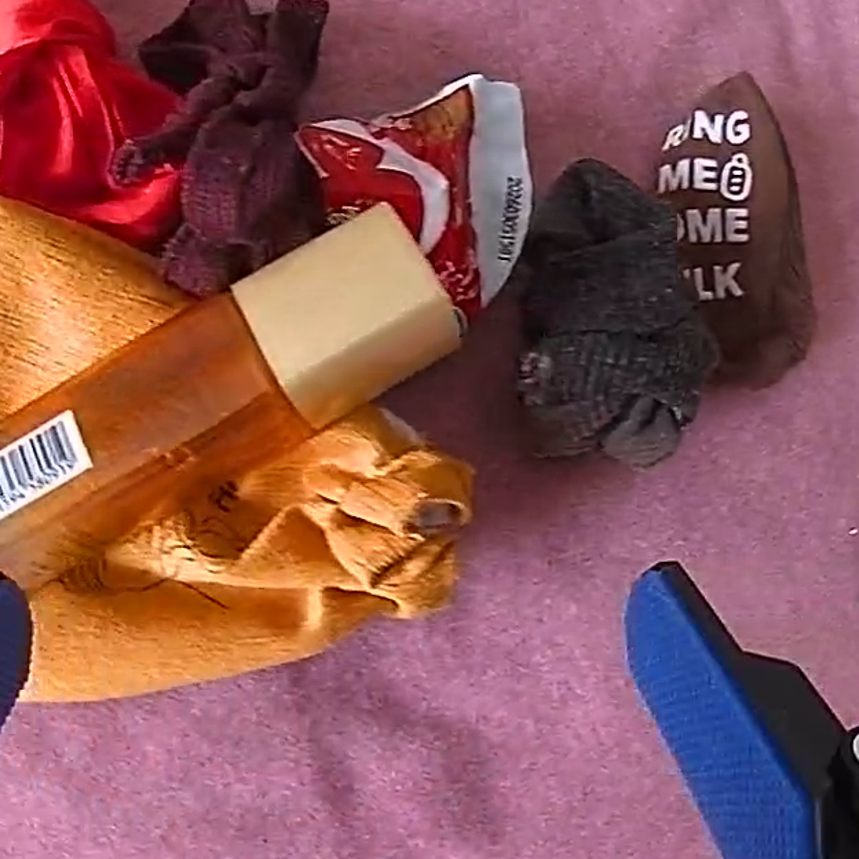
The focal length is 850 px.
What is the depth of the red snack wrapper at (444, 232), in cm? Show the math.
Real size: about 5.7 cm
Edges: (407, 110), (470, 317)
Size in the image = sqrt((470 - 407)^2 + (317 - 110)^2) = 216 px
Depth = focal length * real size / size in the image = 850 * 5.7 / 216 = 22.4 cm
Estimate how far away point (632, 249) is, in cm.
19.8
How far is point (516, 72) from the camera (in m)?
0.25
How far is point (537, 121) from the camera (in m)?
0.25
